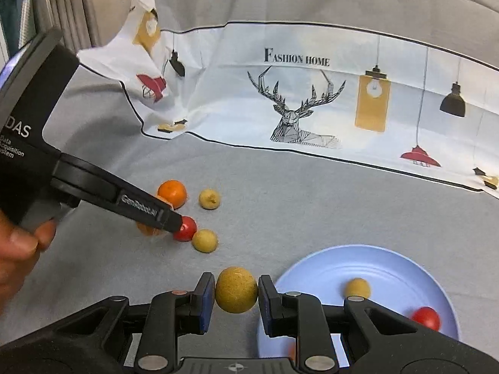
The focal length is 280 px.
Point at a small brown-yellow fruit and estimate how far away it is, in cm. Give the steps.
Location: (236, 291)
Endpoints: (236, 266), (236, 313)
Span in pixels = 313 - 266 = 47 px
True span ≈ 2.3 cm
Distance = focal length · true span / span in pixels = 280 · 2.3 / 47 = 13.7 cm
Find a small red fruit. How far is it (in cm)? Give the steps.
Location: (190, 227)
Endpoints: (180, 241), (192, 218)
Span in pixels = √((192 - 180)² + (241 - 218)²) = 26 px
True span ≈ 3.0 cm
Distance = focal length · true span / span in pixels = 280 · 3.0 / 26 = 32.3 cm
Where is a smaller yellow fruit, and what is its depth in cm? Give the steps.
Location: (204, 241)
Endpoints: (194, 235), (217, 246)
Span in pixels = √((217 - 194)² + (246 - 235)²) = 25 px
True span ≈ 2.9 cm
Distance = focal length · true span / span in pixels = 280 · 2.9 / 25 = 32.5 cm
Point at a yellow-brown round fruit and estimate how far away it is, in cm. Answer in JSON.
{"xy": [358, 285], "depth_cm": 25.2}
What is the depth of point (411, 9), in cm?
34.1
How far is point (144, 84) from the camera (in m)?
0.47
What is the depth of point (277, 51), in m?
0.48
